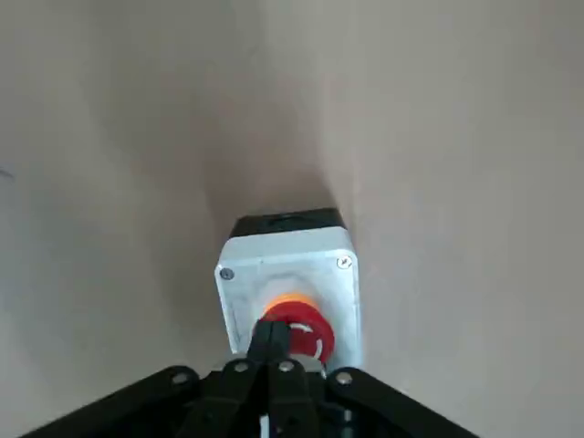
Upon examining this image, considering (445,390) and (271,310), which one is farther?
(445,390)

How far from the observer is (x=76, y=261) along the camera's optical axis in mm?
243

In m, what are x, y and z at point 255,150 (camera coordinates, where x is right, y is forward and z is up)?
(-0.024, 0.218, 0.045)

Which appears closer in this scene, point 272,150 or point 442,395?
point 272,150

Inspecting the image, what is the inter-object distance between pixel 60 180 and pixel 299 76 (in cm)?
16.3

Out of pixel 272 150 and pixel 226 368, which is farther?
pixel 272 150

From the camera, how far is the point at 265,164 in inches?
8.69

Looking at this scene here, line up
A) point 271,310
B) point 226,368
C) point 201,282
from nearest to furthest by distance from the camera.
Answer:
point 226,368, point 271,310, point 201,282

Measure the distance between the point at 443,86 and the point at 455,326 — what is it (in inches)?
6.79

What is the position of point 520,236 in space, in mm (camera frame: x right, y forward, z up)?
(155, 240, -9)

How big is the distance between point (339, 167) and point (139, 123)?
124 millimetres

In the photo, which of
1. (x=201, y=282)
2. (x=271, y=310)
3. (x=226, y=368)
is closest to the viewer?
(x=226, y=368)

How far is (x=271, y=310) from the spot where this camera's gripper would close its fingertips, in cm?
1.5

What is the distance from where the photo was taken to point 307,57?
0.199 m

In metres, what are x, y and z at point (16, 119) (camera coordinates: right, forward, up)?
(-0.165, 0.209, 0.062)

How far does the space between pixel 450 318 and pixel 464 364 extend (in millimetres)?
48

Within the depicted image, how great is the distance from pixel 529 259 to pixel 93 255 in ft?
0.994

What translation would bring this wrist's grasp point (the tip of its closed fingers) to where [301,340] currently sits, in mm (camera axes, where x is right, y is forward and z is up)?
(12, 8, -3)

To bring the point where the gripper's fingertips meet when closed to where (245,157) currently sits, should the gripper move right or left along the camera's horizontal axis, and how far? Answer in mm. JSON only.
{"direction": "left", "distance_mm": 22}

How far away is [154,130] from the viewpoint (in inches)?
8.37

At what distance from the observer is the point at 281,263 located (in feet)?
0.562

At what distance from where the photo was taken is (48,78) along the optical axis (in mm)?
201

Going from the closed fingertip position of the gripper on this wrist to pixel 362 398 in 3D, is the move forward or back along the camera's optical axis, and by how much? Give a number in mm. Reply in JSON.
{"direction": "back", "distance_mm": 62}

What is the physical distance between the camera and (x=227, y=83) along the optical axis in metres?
0.204

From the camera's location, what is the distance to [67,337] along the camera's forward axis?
0.873 feet

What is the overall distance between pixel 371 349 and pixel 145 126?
0.737ft

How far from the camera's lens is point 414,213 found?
233 millimetres
